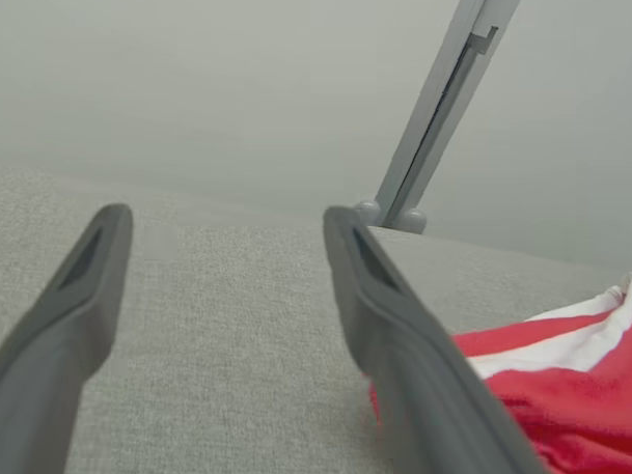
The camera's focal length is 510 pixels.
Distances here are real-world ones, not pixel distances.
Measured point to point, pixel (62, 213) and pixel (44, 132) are 36.2 centimetres apart.
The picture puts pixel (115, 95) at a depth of 59.4 centimetres.
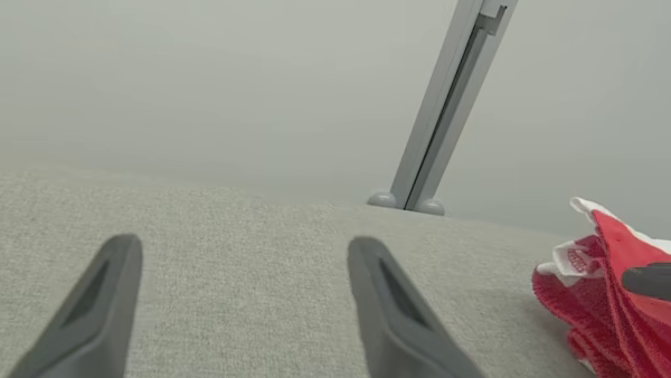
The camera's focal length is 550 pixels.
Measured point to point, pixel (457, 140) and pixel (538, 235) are 29.6 centimetres apart.
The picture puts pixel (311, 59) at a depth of 67.2 centimetres.
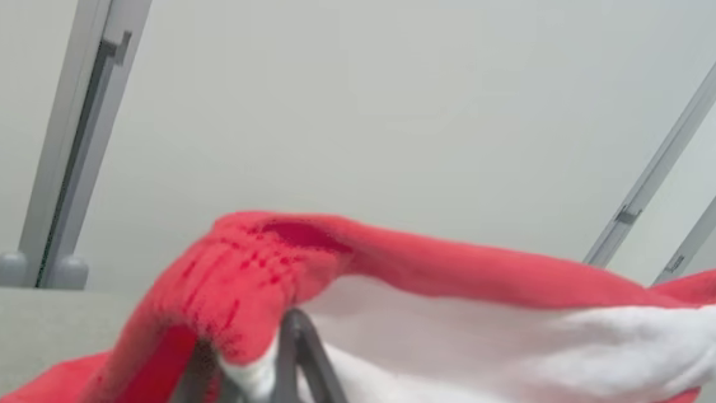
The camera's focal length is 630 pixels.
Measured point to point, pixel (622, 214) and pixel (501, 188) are 34.7 centimetres apart.
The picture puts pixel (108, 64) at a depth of 62.9 centimetres.
